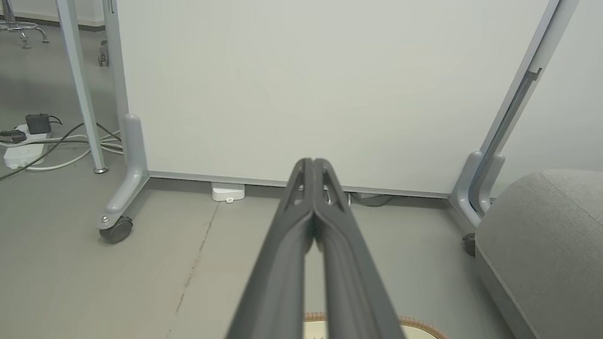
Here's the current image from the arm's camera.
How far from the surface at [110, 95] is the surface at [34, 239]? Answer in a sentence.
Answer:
Measured point to point, the surface at [34, 239] and the surface at [110, 95] are 38.3 inches apart.
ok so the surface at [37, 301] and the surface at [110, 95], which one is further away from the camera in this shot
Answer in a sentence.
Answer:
Given the surface at [37, 301] and the surface at [110, 95], the farther one from the lens is the surface at [110, 95].
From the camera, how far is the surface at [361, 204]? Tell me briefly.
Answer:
The scene depth at the surface at [361, 204] is 36.6 inches.
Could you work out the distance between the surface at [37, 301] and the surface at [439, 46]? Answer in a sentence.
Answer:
The real-world distance between the surface at [37, 301] and the surface at [439, 46] is approximately 39.3 inches.
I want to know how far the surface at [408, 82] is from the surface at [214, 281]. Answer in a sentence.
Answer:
The surface at [214, 281] lies at a distance from the surface at [408, 82] of about 25.7 inches.
